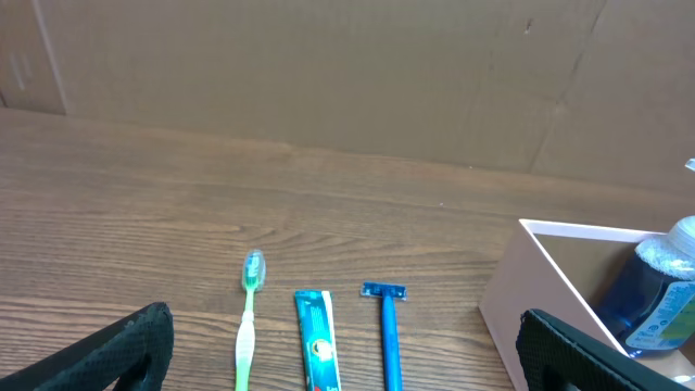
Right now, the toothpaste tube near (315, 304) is 0.215 meters from the gripper tips.
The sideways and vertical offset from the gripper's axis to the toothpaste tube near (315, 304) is 0.028 meters to the left and 0.143 meters down.
